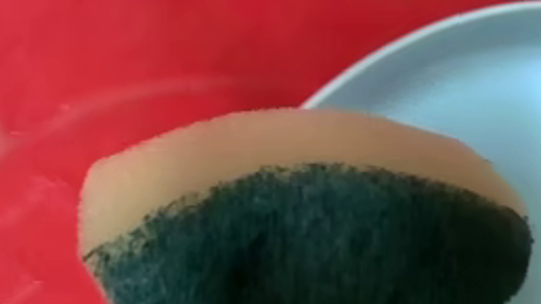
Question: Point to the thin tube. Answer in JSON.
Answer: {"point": null}

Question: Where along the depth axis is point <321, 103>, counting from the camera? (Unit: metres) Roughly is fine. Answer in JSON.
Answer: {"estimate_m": 0.14}

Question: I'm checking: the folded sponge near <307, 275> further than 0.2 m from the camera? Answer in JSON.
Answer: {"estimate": false}

